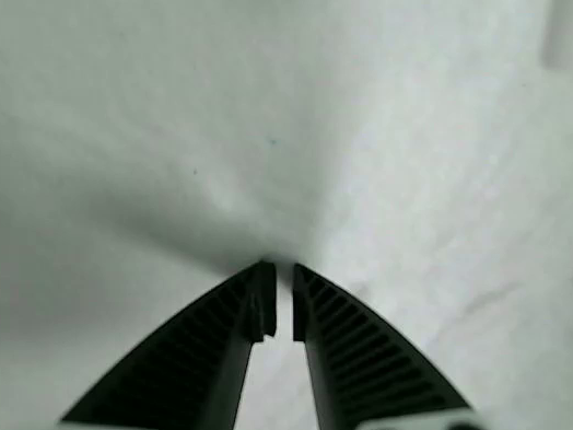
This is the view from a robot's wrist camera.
Relative to the camera, the surface at (x=126, y=141) sits at a depth of 13.5 centimeters.
The front-to-back separation from the surface at (x=338, y=388) back to the surface at (x=431, y=96) is 4.0 centimeters.
The surface at (x=219, y=116) and the surface at (x=315, y=255) differ in depth, and the closer of them is the surface at (x=219, y=116).
